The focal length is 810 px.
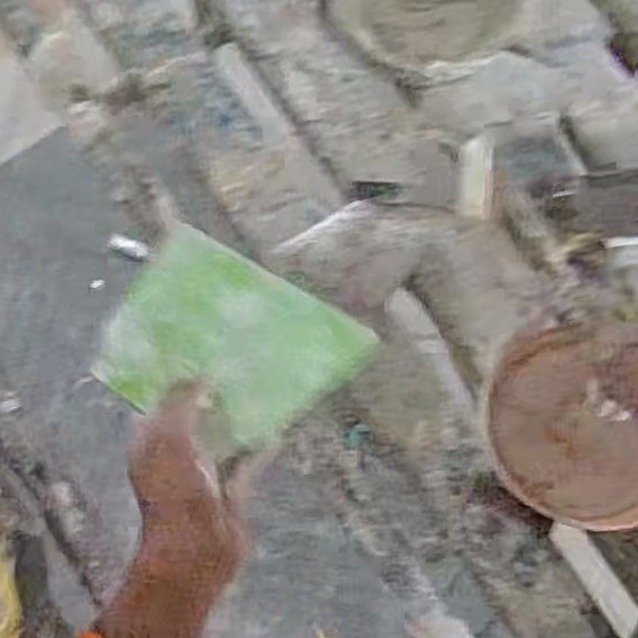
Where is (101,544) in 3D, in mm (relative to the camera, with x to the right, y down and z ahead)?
(-177, 183, 622)

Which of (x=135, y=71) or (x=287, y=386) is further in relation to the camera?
(x=135, y=71)

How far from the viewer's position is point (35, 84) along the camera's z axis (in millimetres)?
753

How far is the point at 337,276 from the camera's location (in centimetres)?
66.1

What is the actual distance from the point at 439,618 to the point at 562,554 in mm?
112

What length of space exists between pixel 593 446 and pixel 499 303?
13.8 cm

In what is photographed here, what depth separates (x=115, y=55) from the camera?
76.3cm

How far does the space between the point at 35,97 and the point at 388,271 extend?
1.166 ft

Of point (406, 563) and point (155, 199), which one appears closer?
point (406, 563)

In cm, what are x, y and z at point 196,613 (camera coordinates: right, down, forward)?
(-6.9, 16.5, 42.6)

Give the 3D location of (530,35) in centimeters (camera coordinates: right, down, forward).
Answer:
(17.5, -22.9, 76.5)

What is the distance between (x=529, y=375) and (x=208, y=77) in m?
0.37

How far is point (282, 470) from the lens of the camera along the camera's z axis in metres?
0.64

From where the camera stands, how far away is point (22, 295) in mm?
731

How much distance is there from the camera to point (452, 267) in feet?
2.31

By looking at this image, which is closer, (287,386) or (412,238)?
(287,386)

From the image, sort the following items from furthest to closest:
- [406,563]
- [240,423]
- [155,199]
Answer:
1. [155,199]
2. [406,563]
3. [240,423]

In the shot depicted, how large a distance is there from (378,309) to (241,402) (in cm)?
20.2

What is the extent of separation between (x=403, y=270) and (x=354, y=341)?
0.16 meters

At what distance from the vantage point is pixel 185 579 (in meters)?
0.43

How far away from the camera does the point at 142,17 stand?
0.75 m

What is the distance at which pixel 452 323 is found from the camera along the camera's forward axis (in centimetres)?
70.2

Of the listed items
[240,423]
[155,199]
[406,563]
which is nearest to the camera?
[240,423]
